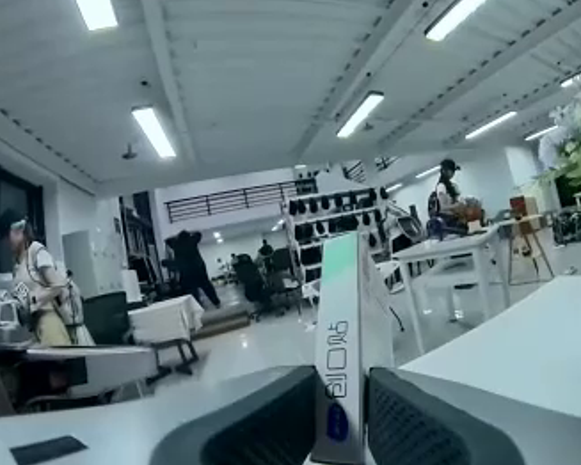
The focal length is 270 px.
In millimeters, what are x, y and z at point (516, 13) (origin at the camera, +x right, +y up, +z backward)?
(2221, 2377, -1734)

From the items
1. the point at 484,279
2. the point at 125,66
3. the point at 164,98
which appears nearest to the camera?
the point at 484,279

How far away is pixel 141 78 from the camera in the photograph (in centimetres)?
241.6

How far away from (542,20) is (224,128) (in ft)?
14.326

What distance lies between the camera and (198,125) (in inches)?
142.09

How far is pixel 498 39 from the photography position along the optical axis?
2.202 meters

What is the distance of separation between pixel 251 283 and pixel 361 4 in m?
4.044

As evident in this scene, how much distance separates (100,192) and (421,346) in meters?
5.543

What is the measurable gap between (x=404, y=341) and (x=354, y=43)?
294.3cm

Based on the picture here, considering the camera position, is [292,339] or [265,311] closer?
[292,339]

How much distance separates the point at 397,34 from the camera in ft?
6.732

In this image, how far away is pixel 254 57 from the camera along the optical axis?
2.490 m

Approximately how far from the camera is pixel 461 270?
1.486 metres

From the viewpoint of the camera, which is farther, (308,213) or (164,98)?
(308,213)

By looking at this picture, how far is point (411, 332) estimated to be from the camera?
214.4 cm

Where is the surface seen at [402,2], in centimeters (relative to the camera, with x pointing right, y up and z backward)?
(85.0, 196.9, -174.3)

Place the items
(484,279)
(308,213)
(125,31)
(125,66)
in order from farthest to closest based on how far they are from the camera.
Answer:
(308,213) > (125,66) > (125,31) > (484,279)

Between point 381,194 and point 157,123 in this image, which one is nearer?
point 157,123

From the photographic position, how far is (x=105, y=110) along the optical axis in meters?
2.738

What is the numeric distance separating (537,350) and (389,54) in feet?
10.732

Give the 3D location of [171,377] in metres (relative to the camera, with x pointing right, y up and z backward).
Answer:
(-1.279, -1.474, -2.566)

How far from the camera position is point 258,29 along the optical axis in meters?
2.110

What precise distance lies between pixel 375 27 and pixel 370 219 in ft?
10.616
